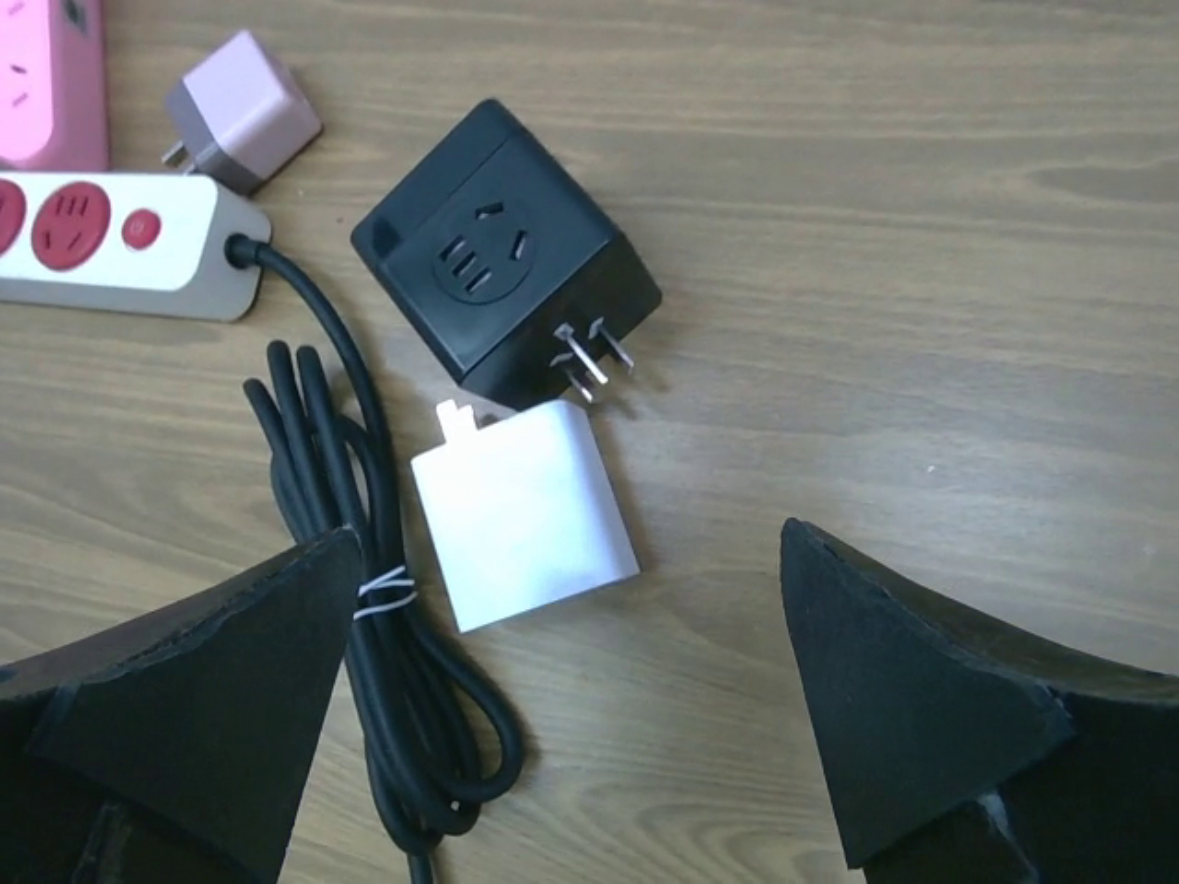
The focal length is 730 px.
The width of the white charger at (518, 496) is 5.5 cm.
The camera's distance to the white power strip at (129, 244) comes out to 26.4 cm.
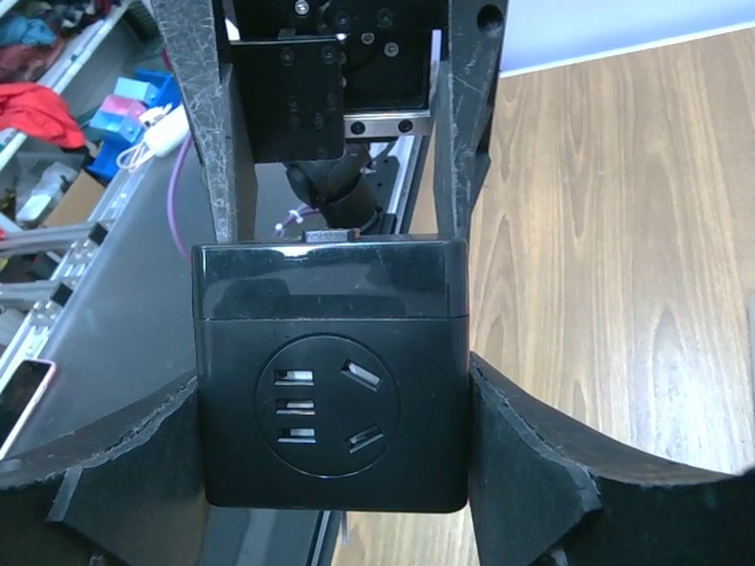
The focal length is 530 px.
The width of the black square socket adapter at (334, 334) is 5.8 cm.
The camera's distance to the black square socket adapter at (334, 334) comes out to 11.1 cm.
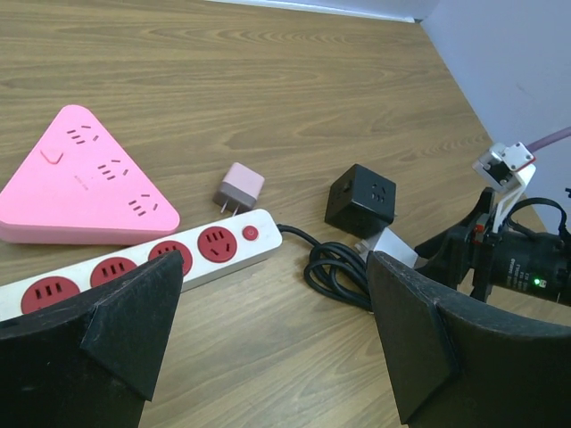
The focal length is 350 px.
The width of the small black block at (359, 209) is 8.2 cm.
The camera's distance to the pink triangular socket block at (78, 191) comes out to 28.1 cm.
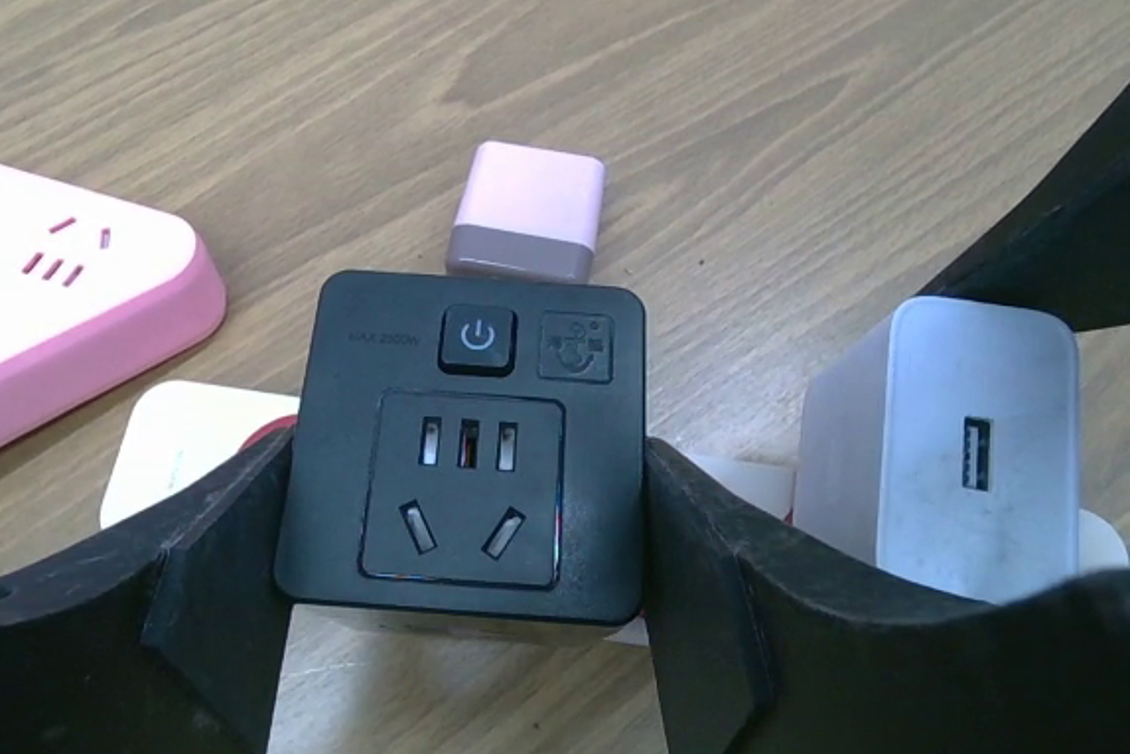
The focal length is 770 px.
The camera's distance to the black square socket adapter at (466, 482) comes out to 12.5 cm.
